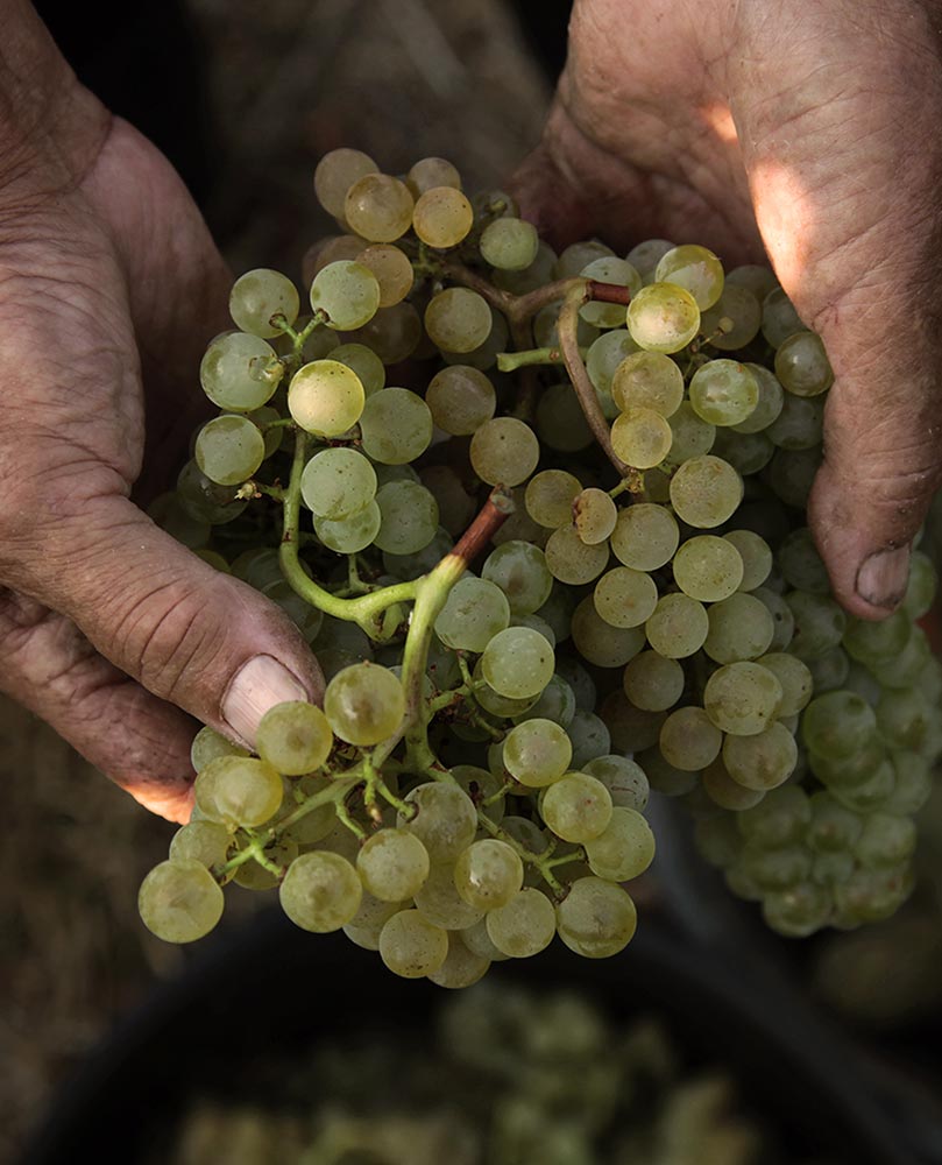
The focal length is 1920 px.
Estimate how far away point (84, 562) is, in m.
0.365
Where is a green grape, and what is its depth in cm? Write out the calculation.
Pixel: (239, 791)
Edges: (196, 789), (283, 793)
Apparent span = sqrt((283 - 196)^2 + (793 - 789)^2) = 87 px
True span ≈ 1.5 cm
Depth = focal length * true span / apparent span = 1920 * 1.5 / 87 = 33.1 cm
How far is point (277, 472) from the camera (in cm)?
38.0
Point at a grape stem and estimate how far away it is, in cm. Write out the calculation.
Pixel: (432, 609)
Edges: (411, 763), (497, 486)
Apparent span = sqrt((497 - 411)^2 + (763 - 486)^2) = 290 px
True span ≈ 5.0 cm
Depth = focal length * true span / apparent span = 1920 * 5.0 / 290 = 33.1 cm
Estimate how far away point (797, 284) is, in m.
0.390
